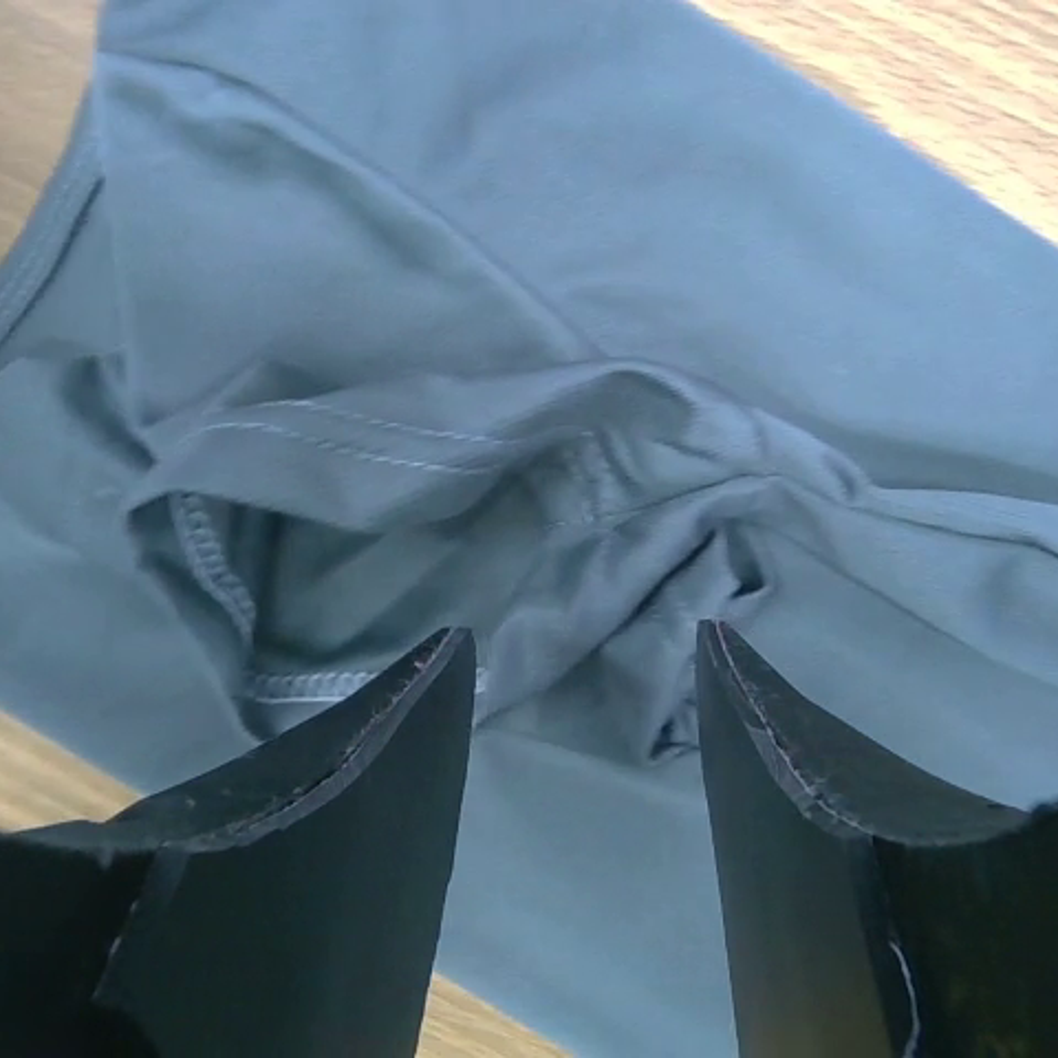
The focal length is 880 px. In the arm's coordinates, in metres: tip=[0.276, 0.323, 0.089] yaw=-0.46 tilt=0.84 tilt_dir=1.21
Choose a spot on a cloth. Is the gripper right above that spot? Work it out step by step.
Cloth: pixel (527, 320)
Going straight down, the gripper lands at: (610, 616)
Offset right in the picture ≈ -0.019 m
Offset up in the picture ≈ 0.067 m
Picture right, in the arm's axes = (cos(yaw), sin(yaw)) = (cos(-0.46), sin(-0.46)) = (0.896, -0.444)
Picture up, in the arm's axes = (-sin(yaw), cos(yaw)) = (0.444, 0.896)
Move = offset right * picture right + offset up * picture up = -0.019 * (0.896, -0.444) + 0.067 * (0.444, 0.896) = (0.013, 0.068) m
Goal = tip + move = (0.276, 0.323) + (0.013, 0.068) = (0.289, 0.391) m
Distance to move = sqrt(0.013^2 + 0.068^2) = 0.069 m
Lined up (within 0.02 m)? 0.069 >= 0.02, so no
